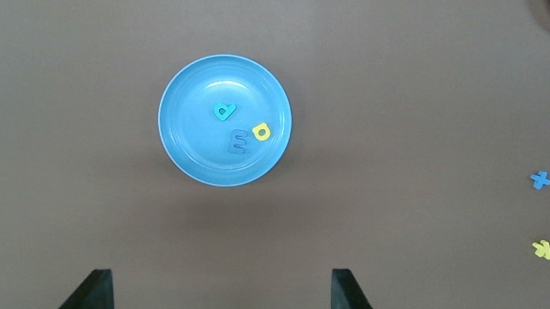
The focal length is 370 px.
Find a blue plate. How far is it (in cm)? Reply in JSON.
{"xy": [223, 108], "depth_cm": 56.6}
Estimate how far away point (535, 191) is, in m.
0.598
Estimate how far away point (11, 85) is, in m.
0.564
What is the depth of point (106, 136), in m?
0.578
